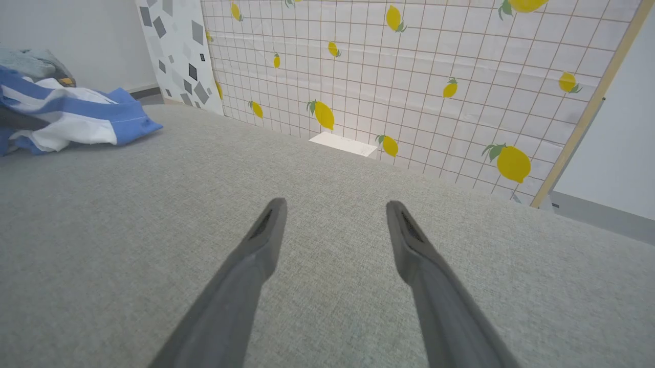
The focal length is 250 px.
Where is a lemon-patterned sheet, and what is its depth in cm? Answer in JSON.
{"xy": [453, 81], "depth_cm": 63.0}
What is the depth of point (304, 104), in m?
0.916
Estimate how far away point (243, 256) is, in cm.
8.0
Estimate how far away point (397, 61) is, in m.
0.680
